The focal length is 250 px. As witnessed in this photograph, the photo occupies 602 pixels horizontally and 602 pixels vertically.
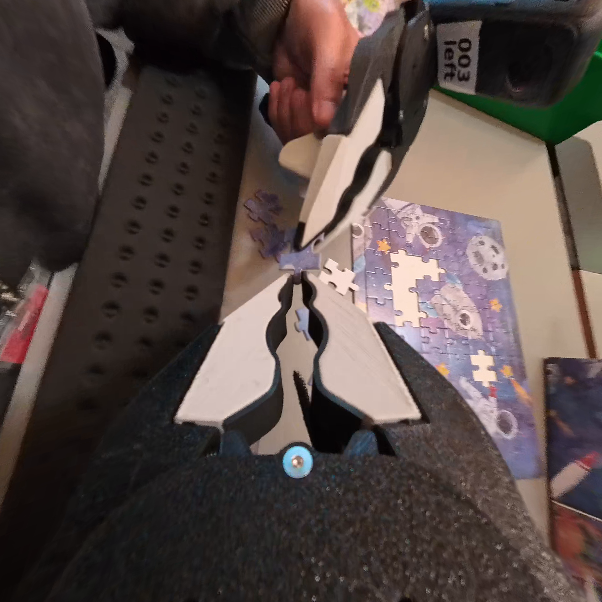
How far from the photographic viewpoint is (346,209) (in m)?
0.169

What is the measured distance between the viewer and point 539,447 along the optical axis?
0.898 ft

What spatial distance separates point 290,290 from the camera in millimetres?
124

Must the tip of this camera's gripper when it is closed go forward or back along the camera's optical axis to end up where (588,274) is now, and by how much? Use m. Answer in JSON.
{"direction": "forward", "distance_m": 0.209}

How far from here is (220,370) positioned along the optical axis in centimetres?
7.6

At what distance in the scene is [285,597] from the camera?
0.120 ft

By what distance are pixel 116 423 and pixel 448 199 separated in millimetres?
385

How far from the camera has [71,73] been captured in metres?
0.142

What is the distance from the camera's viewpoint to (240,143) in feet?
0.811

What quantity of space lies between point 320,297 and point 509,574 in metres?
0.087

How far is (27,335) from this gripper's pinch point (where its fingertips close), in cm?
19.6

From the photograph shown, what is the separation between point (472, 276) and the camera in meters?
0.304

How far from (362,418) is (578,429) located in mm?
353

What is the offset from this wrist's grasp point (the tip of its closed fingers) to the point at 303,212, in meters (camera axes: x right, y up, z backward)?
(0.002, 0.038, 0.000)

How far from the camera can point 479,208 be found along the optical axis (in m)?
0.333

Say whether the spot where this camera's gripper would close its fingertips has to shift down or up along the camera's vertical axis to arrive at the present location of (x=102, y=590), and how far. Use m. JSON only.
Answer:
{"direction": "down", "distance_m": 0.058}

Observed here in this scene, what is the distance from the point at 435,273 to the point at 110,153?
0.342m

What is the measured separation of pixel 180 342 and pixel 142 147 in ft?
0.533

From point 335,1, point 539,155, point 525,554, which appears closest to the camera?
point 525,554

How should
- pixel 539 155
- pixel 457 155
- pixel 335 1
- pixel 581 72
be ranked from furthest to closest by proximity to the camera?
pixel 539 155 → pixel 457 155 → pixel 335 1 → pixel 581 72

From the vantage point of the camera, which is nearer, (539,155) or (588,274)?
(588,274)

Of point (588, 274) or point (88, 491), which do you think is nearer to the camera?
point (88, 491)

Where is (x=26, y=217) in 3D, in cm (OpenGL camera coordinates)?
(-15.9, 4.8, -14.6)

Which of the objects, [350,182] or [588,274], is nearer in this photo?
[350,182]

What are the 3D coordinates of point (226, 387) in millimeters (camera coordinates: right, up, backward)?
(-21, -24, -71)

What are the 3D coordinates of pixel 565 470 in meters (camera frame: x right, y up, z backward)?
(0.272, -0.174, -0.259)

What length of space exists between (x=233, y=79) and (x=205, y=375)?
305 mm
